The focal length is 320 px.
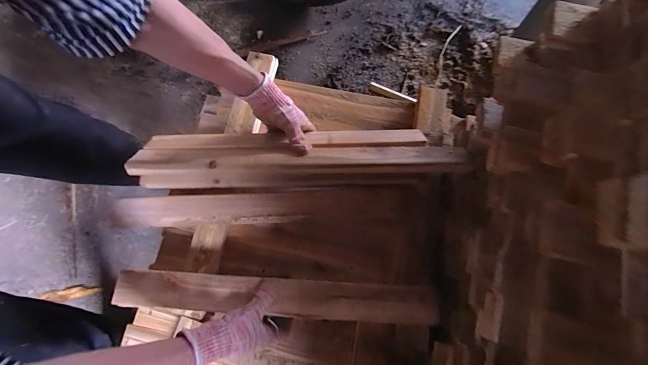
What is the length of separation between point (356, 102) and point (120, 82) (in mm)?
889

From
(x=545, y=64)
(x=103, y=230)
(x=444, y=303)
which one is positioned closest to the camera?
(x=545, y=64)

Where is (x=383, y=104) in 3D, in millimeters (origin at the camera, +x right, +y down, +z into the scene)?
(124, -162, 654)

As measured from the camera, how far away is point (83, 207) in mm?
947

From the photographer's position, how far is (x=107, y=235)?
924 millimetres

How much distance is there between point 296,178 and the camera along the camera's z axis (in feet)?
1.720

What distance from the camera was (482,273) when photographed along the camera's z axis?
42.5 cm

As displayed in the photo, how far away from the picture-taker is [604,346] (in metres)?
0.266

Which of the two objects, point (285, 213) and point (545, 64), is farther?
point (285, 213)

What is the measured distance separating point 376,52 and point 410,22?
17.6cm

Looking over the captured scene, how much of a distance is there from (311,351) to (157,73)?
1015 millimetres

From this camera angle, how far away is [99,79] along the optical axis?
1.085 metres

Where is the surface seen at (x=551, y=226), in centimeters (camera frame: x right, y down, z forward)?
(21.9, 4.2, 30.3)

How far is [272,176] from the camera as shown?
51.8 cm

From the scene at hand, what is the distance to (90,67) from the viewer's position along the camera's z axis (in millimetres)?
1100

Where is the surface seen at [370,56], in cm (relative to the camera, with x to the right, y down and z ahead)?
(15.9, -43.0, 108.2)

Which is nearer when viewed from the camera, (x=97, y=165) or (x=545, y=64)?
(x=545, y=64)

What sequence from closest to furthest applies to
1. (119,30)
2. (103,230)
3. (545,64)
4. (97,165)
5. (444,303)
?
(119,30) < (545,64) < (444,303) < (97,165) < (103,230)

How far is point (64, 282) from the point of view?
0.897m

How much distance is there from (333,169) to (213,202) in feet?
0.696

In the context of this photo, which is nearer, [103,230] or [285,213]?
[285,213]

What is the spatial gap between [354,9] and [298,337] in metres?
1.075

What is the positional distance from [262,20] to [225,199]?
0.893m
